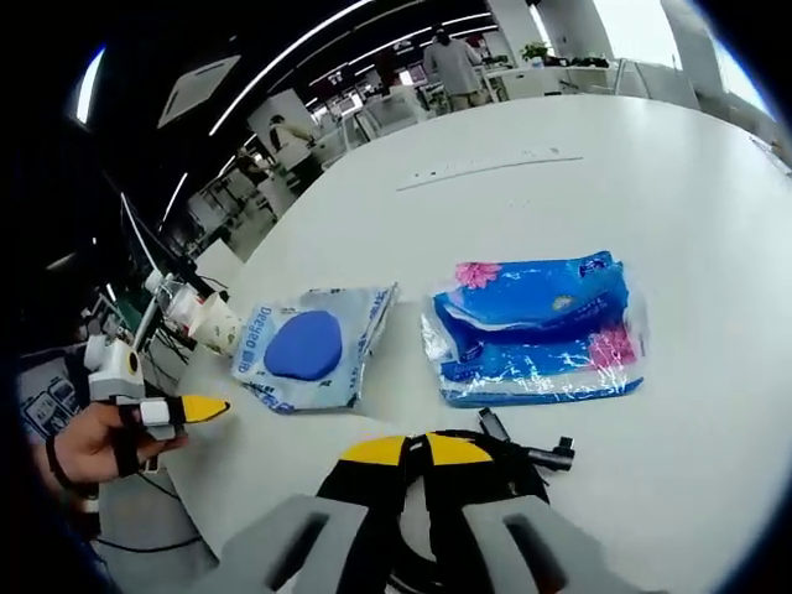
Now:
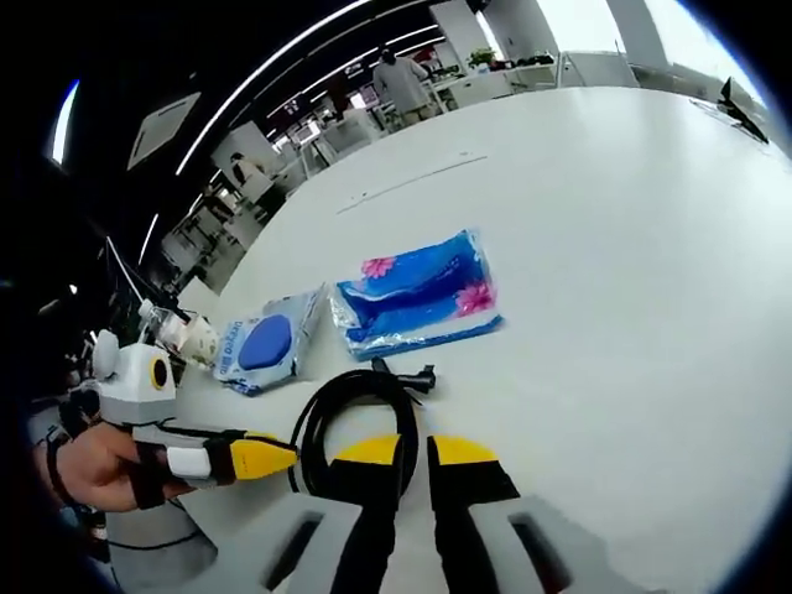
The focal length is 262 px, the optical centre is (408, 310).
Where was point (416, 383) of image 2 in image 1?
[554, 462]
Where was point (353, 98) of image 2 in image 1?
[402, 74]
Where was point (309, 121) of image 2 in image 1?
[351, 94]
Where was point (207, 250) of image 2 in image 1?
[234, 212]
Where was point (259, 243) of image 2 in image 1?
[294, 212]
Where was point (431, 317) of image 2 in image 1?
[557, 364]
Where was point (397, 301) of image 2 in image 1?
[517, 335]
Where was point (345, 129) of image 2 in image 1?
[391, 104]
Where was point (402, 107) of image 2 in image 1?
[452, 89]
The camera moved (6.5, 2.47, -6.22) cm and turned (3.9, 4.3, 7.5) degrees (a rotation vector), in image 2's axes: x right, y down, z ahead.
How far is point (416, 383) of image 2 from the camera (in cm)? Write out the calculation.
In image 1: (554, 462)
Lens distortion: too large to triangulate
Estimated depth ≈ 16.0 cm
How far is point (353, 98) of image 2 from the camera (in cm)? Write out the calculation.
In image 1: (402, 74)
Lens distortion: too large to triangulate
Estimated depth ≈ 232.1 cm
